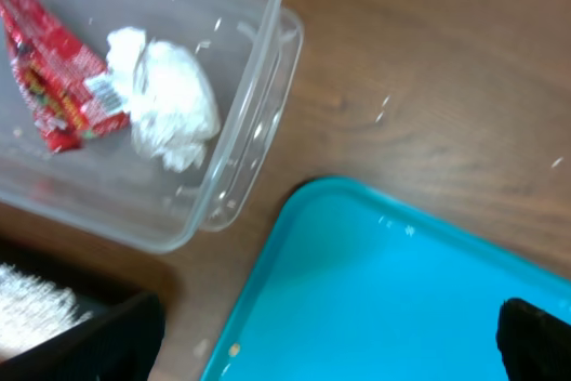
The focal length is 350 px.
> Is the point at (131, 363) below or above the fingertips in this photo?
In the photo, the point at (131, 363) is below the fingertips.
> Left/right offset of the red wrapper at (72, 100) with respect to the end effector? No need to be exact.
Centering the tool tip on the red wrapper calls for a sideways translation of 18cm to the left.
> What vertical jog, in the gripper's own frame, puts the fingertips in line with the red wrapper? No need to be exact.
In the gripper's frame, the red wrapper sits relative to its pointing line, up or down, at 2cm up.
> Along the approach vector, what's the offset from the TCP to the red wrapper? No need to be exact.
The axial distance from the jaws to the red wrapper is 17cm.
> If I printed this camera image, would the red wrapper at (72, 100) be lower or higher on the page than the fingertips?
In the camera image, the red wrapper at (72, 100) appears higher than the fingertips.
